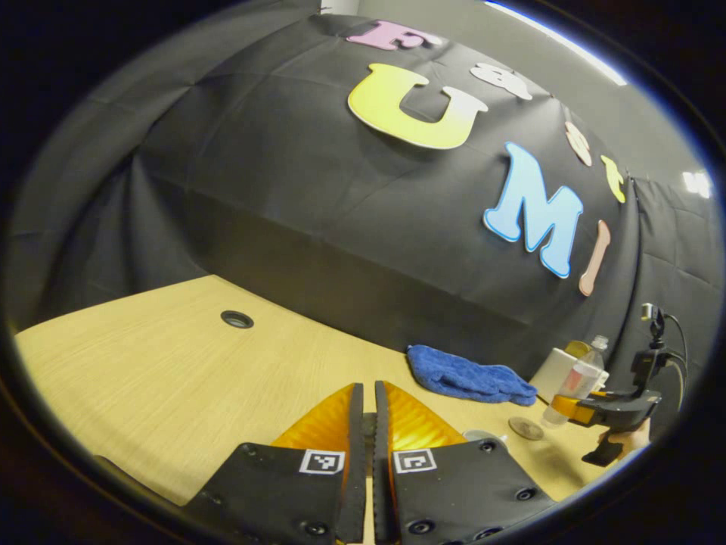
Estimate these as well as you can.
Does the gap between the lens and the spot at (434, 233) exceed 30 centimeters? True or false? true
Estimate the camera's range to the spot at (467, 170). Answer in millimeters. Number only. 499
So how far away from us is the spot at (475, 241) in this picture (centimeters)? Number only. 52.0
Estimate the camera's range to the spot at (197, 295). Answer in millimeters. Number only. 357
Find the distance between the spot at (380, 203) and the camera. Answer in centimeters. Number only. 48.9
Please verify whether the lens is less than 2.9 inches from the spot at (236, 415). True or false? false
